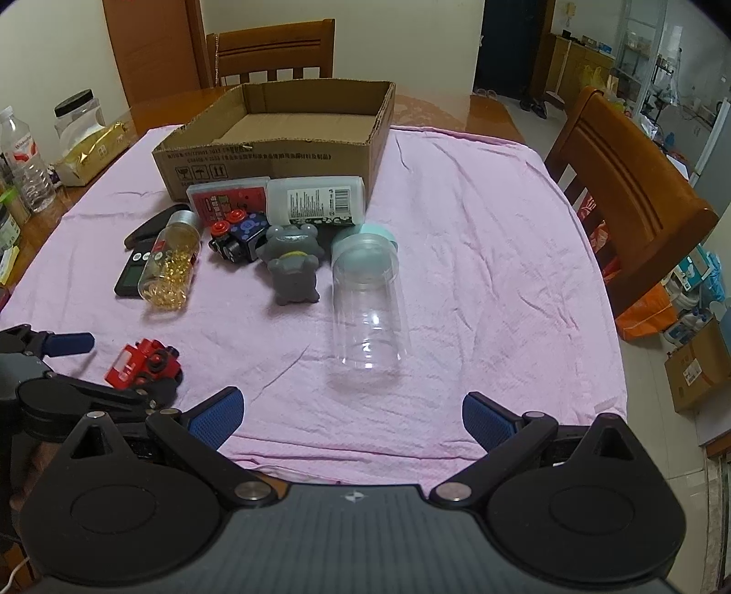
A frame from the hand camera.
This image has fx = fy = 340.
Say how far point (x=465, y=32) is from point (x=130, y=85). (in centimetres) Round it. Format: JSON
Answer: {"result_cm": 189}
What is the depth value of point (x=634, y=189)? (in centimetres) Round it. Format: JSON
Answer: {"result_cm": 33}
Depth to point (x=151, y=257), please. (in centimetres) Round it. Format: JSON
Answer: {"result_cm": 25}
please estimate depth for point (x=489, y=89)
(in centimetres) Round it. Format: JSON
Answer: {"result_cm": 272}
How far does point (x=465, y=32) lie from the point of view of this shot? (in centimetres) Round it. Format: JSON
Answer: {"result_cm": 142}
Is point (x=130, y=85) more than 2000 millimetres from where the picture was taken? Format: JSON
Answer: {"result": false}
